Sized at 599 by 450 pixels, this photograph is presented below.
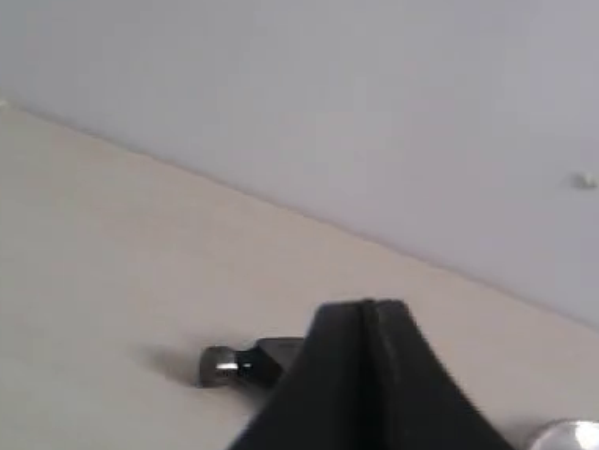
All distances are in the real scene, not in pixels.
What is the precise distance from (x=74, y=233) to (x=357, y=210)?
0.26 m

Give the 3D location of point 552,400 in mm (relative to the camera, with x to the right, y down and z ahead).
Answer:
(189, 130, 582)

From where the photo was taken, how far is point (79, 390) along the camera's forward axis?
1.446 feet

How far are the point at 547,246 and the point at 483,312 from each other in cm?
9.1

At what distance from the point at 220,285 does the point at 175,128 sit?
0.21m

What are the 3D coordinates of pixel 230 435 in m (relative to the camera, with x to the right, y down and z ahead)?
(-0.037, 0.115, 0.446)

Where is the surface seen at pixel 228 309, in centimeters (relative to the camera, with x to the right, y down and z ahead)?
(-4.9, 5.8, 55.4)

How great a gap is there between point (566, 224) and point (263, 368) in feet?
1.13

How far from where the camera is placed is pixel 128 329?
50.0 cm

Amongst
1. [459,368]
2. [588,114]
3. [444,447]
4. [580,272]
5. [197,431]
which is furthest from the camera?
[580,272]

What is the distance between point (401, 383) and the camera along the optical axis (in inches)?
3.60

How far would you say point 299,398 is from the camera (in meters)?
0.09

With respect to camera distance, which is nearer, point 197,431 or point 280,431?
point 280,431

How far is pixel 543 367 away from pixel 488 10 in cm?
29.4

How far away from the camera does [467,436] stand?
0.262 feet

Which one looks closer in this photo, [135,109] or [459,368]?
[459,368]

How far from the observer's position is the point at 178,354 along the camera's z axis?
494 mm

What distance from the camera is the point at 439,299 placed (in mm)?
666

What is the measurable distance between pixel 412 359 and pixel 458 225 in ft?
2.06

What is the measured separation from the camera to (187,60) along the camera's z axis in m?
0.70

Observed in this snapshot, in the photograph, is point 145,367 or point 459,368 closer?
point 145,367

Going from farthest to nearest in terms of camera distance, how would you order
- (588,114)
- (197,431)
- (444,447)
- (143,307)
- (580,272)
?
(580,272) → (588,114) → (143,307) → (197,431) → (444,447)

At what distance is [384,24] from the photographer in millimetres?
646
